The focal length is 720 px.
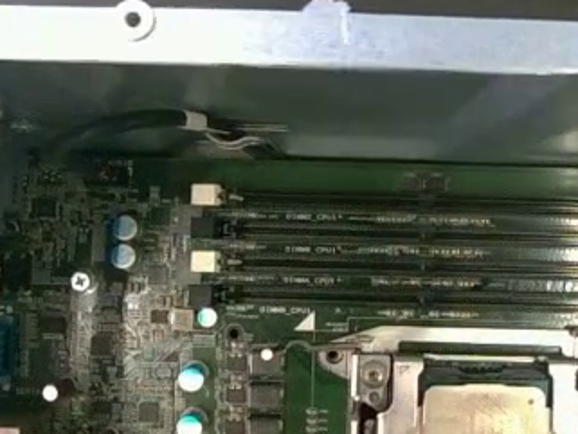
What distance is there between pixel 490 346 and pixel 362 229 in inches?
2.18

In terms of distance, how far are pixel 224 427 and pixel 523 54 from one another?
176 millimetres

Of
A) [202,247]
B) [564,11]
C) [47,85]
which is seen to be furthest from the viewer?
[202,247]

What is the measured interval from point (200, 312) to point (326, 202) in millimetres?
53

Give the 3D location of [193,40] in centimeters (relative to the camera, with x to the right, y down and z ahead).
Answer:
(-1.1, -2.1, 8.5)

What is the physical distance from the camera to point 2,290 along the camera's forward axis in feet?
0.70

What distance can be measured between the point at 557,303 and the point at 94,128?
0.502 ft

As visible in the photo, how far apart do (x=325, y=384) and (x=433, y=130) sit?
92mm

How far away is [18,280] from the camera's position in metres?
0.23

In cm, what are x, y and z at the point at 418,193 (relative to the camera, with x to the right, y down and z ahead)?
(4.2, -0.8, 23.2)

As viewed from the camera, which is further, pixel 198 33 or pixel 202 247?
pixel 202 247

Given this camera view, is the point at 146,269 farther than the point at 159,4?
Yes

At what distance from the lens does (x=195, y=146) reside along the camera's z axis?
21.9cm

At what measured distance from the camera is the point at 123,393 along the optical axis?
23.1 centimetres

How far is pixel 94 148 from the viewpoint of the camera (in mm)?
222

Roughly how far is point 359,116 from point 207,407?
11.1 cm

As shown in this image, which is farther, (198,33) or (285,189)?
(285,189)

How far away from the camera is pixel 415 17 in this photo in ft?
0.28

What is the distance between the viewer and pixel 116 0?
0.08 metres

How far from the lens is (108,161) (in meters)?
0.23

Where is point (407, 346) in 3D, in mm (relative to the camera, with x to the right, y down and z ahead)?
(38, 41, 229)

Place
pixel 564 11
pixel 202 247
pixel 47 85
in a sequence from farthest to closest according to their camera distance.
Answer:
pixel 202 247, pixel 47 85, pixel 564 11

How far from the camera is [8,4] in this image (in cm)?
8.5
